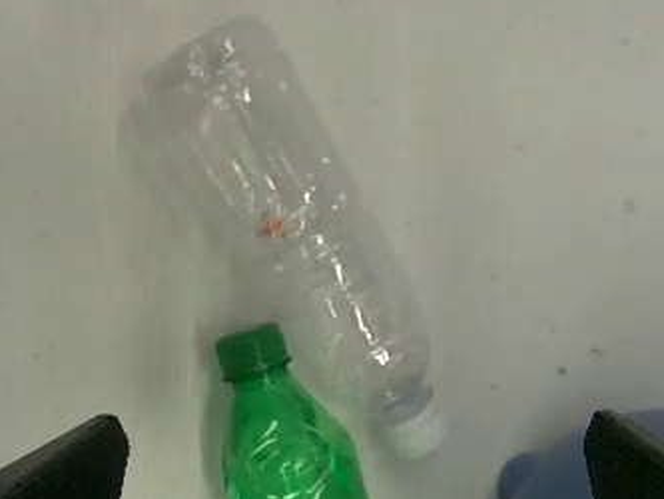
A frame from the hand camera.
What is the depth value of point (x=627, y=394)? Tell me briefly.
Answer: Roughly 45.8 cm from the viewpoint.
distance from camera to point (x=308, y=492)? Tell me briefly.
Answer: Somewhere near 32.9 cm.
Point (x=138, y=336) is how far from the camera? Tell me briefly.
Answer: Somewhere near 35.8 cm.
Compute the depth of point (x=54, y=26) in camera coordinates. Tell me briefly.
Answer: Somewhere near 35.5 cm.
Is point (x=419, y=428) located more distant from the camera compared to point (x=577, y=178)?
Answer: nope
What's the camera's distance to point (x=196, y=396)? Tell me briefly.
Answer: The camera is 36.5 cm from point (x=196, y=396).
